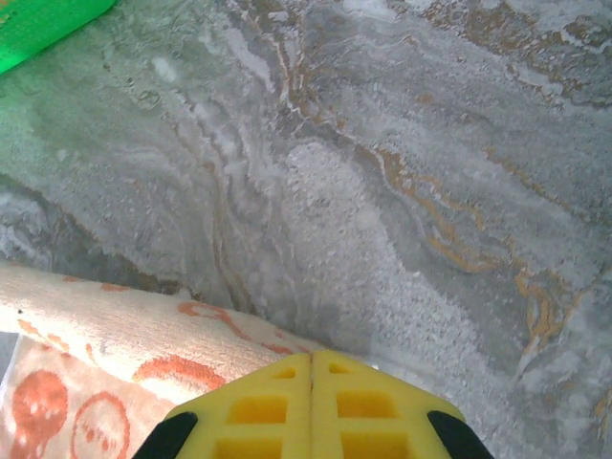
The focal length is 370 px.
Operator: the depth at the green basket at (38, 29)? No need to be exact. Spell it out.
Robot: Thirty-one centimetres
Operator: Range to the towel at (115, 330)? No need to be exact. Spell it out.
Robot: Twelve centimetres
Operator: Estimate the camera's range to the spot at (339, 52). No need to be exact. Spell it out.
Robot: Twenty-three centimetres
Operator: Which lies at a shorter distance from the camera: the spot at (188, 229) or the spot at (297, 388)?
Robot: The spot at (297, 388)
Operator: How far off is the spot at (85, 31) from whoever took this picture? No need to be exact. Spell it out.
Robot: Thirty-three centimetres
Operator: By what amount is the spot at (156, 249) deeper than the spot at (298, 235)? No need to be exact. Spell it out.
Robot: Three centimetres
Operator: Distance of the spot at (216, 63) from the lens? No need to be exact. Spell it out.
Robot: Twenty-seven centimetres
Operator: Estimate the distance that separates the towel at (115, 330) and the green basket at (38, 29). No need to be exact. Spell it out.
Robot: Thirty-two centimetres
